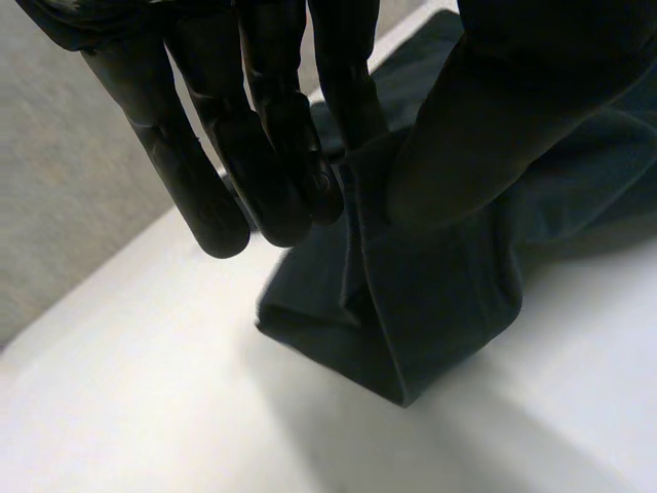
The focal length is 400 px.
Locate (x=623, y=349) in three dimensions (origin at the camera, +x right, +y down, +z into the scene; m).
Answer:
(0.122, 0.041, 0.165)

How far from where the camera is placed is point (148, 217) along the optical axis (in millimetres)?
668

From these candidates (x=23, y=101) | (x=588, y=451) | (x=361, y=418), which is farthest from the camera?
(x=23, y=101)

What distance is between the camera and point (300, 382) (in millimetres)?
240

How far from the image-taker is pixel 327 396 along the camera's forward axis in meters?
0.222

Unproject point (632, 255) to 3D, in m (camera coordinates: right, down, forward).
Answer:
(0.148, 0.003, 0.194)

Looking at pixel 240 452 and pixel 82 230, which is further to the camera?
pixel 82 230

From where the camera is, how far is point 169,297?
0.419 m

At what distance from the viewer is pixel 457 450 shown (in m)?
0.169

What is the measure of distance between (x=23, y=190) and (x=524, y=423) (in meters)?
0.680

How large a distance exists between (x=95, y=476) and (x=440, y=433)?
0.240 metres

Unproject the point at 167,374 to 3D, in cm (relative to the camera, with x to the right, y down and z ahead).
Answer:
(-12.8, 9.8, 31.7)

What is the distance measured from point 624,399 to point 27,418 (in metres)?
0.483

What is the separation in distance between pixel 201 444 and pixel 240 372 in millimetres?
49

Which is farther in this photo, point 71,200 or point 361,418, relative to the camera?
point 71,200

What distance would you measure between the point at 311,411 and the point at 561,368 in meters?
0.126

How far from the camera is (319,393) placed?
227 millimetres

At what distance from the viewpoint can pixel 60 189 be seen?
23.43 inches

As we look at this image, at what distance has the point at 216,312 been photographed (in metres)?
0.348

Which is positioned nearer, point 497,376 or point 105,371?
point 497,376

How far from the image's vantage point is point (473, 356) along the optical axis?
0.644 feet

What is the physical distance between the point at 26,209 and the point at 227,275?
40.3cm

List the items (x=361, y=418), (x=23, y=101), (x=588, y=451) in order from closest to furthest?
(x=588, y=451)
(x=361, y=418)
(x=23, y=101)
